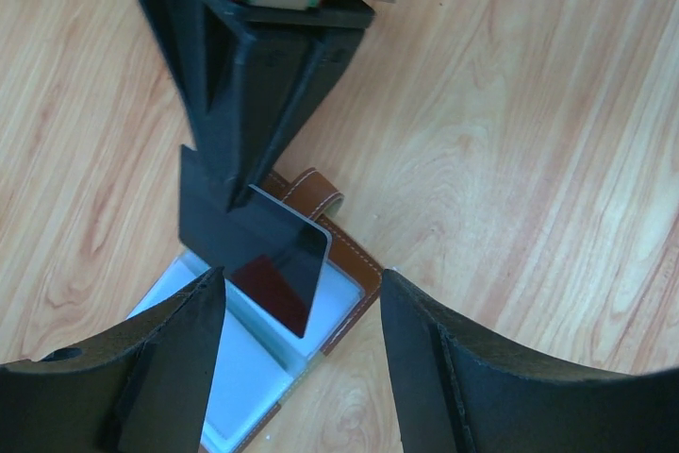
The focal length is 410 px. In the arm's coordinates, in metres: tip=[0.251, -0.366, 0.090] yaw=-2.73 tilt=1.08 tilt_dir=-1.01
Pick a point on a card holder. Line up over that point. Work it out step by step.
Card holder: pixel (266, 358)
Going straight down, the gripper lands at: (303, 278)
Gap right in the image ≈ -0.038 m
Gap up in the image ≈ -0.039 m
Image right, in the arm's axes = (cos(yaw), sin(yaw)) = (cos(-2.73), sin(-2.73)) = (-0.916, -0.400)
Image up, in the arm's axes = (-sin(yaw), cos(yaw)) = (0.400, -0.916)
Move = gap right × image right + gap up × image up = -0.038 × (-0.916, -0.400) + (-0.039) × (0.400, -0.916) = (0.019, 0.051) m
Target = tip + move = (0.251, -0.366) + (0.019, 0.051) = (0.270, -0.315) m
Length of the move = √(0.019² + 0.051²) = 0.054 m
Lined up before the move (within 0.02 m)? 0.054 ≥ 0.02, so no
